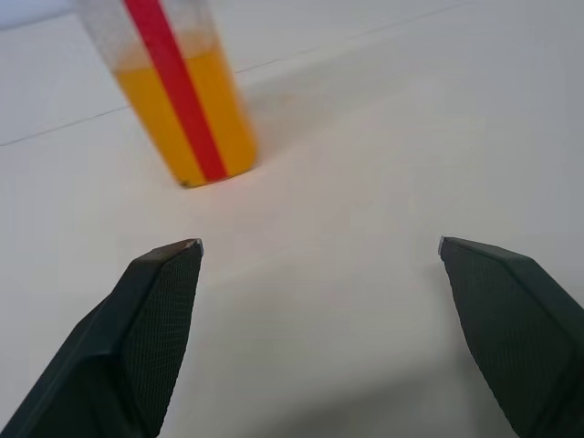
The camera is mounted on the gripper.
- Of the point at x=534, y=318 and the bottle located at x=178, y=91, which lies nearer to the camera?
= point at x=534, y=318
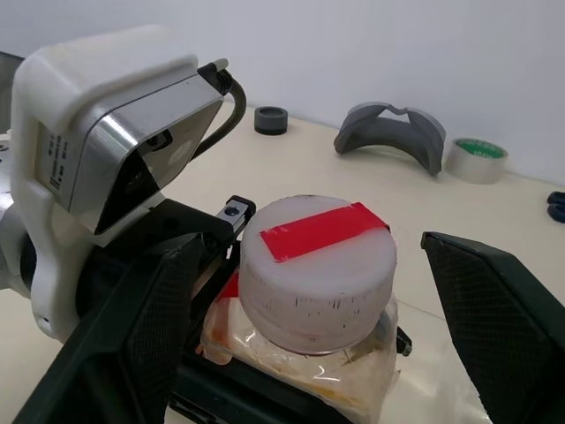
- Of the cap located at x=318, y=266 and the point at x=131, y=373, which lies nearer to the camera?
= point at x=131, y=373
